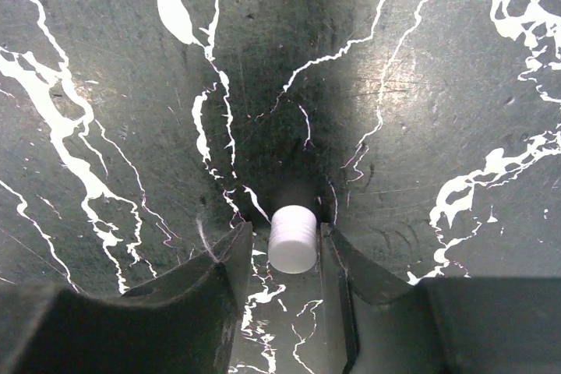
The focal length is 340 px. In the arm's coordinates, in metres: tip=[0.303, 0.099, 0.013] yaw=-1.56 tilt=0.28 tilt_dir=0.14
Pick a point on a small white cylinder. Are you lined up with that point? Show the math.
Small white cylinder: at (291, 248)
Where the gripper would land: (284, 230)
Error right in the image: about 0.004 m
Error up in the image: about 0.004 m
Image right, in the arm's axes = (cos(yaw), sin(yaw)) = (cos(-1.56), sin(-1.56)) = (0.011, -1.000)
Image up, in the arm's axes = (-sin(yaw), cos(yaw)) = (1.000, 0.011)
Move = error right * image right + error up * image up = 0.004 * (0.011, -1.000) + 0.004 * (1.000, 0.011) = (0.004, -0.004) m
Target = tip + move = (0.303, 0.099) + (0.004, -0.004) = (0.307, 0.095) m
Distance to move = sqrt(0.004^2 + (-0.004)^2) = 0.006 m
Lined up (within 0.02 m)? 0.006 < 0.02, so yes
